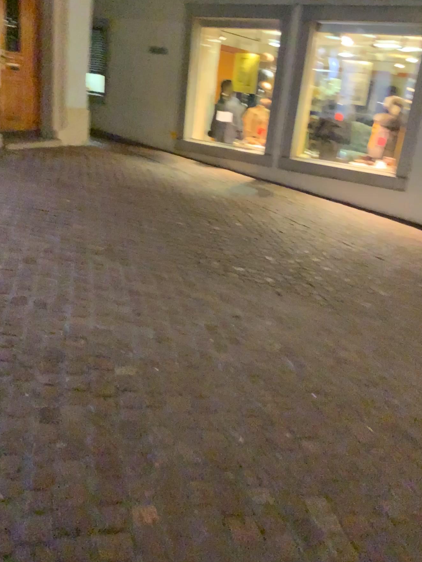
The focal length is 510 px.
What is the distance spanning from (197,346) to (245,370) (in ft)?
0.98

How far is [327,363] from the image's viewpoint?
9.53 feet

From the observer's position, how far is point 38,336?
8.04 ft

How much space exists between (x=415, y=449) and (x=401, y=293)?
242 cm

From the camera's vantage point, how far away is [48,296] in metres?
2.88

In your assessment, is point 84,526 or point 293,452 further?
point 293,452

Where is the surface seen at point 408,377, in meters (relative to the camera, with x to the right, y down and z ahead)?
(1.15, 0.56, 2.98)

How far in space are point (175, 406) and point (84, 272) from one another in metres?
1.45

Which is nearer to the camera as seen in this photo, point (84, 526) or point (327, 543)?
point (84, 526)

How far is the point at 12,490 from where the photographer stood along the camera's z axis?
5.19 feet

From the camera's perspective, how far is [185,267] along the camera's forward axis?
3842mm

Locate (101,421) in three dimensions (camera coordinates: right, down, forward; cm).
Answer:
(-43, 54, 198)

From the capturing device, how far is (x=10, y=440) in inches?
70.0

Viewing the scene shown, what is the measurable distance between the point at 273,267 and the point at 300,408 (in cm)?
206

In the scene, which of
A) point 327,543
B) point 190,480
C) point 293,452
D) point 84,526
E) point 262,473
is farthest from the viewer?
point 293,452

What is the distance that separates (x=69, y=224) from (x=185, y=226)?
1151mm

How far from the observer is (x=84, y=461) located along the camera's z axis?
1.76 m

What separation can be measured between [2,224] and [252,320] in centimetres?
203

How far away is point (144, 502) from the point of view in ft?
5.47

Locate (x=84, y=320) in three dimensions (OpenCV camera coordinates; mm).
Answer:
(-677, 209, 2722)

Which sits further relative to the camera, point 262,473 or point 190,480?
point 262,473

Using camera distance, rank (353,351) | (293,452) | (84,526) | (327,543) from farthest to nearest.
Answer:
1. (353,351)
2. (293,452)
3. (327,543)
4. (84,526)

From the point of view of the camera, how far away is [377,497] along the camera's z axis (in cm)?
196
